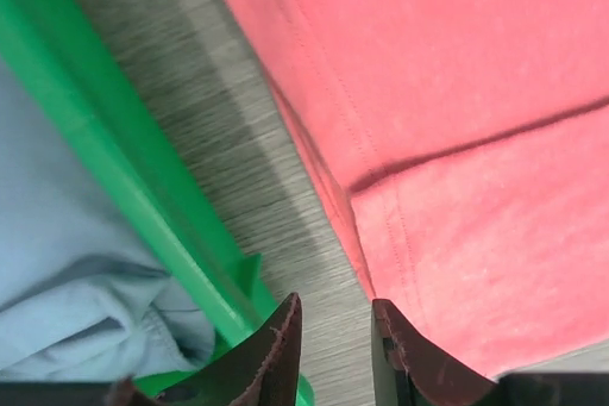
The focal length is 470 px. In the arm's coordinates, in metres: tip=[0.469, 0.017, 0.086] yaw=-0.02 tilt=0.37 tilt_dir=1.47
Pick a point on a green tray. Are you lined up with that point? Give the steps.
Green tray: at (22, 5)
Spot straight below the gripper: (335, 210)
Error right in the image ≈ -0.076 m
Error up in the image ≈ 0.085 m
Image right, in the arm's axes = (cos(yaw), sin(yaw)) = (cos(-0.02), sin(-0.02)) = (1.000, -0.020)
Image up, in the arm's axes = (-sin(yaw), cos(yaw)) = (0.020, 1.000)
Move = error right × image right + error up × image up = -0.076 × (1.000, -0.020) + 0.085 × (0.020, 1.000) = (-0.074, 0.087) m
New position = tip + move = (0.469, 0.017) + (-0.074, 0.087) = (0.395, 0.104) m
Distance to move = √((-0.074)² + 0.087²) = 0.114 m
Lined up (within 0.02 m)? 0.114 ≥ 0.02, so no
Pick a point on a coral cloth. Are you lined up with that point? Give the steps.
Coral cloth: at (508, 124)
Spot straight below the gripper: (335, 210)
Error right in the image ≈ 0.071 m
Error up in the image ≈ 0.039 m
Image right, in the arm's axes = (cos(yaw), sin(yaw)) = (cos(-0.02), sin(-0.02)) = (1.000, -0.020)
Image up, in the arm's axes = (-sin(yaw), cos(yaw)) = (0.020, 1.000)
Move = error right × image right + error up × image up = 0.071 × (1.000, -0.020) + 0.039 × (0.020, 1.000) = (0.072, 0.038) m
New position = tip + move = (0.469, 0.017) + (0.072, 0.038) = (0.541, 0.055) m
Distance to move = √(0.072² + 0.038²) = 0.081 m
Lined up (within 0.02 m)? 0.081 ≥ 0.02, so no
